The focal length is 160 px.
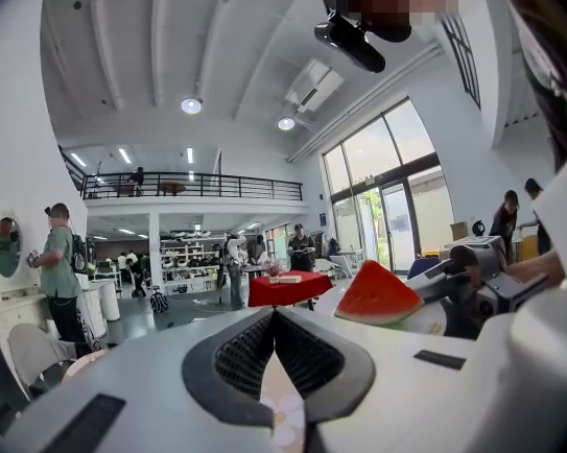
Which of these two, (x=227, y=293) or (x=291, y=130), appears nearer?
(x=227, y=293)

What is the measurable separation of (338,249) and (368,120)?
400.1cm

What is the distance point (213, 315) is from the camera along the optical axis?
2315 millimetres

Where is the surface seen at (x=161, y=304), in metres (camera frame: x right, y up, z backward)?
(-2.263, -1.466, -2.301)

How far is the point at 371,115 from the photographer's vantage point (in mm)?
3716

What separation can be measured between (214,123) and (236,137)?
0.95 metres

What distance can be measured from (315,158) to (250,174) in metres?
2.48

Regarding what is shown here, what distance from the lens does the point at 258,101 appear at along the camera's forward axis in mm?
4433

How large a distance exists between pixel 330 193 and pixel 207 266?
4.57 metres

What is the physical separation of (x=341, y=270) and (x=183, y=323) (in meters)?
4.09

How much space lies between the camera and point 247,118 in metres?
5.07

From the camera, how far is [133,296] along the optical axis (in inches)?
119.97

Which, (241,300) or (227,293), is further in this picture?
(227,293)

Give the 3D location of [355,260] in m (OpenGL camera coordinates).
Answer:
(2.123, -0.990, -4.430)

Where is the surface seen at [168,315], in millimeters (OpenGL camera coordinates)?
(-2019, -1599, -2183)

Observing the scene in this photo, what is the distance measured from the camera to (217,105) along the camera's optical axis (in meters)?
4.34

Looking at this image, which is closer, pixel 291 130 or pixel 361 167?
pixel 361 167

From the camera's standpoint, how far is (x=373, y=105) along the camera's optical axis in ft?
11.42

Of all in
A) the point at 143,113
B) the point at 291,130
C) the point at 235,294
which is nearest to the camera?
the point at 235,294

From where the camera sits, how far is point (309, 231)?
5.87 metres

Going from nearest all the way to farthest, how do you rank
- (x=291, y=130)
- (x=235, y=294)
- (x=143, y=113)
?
1. (x=235, y=294)
2. (x=143, y=113)
3. (x=291, y=130)

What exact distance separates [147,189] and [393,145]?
6968 mm

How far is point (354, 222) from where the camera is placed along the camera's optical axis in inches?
186.05
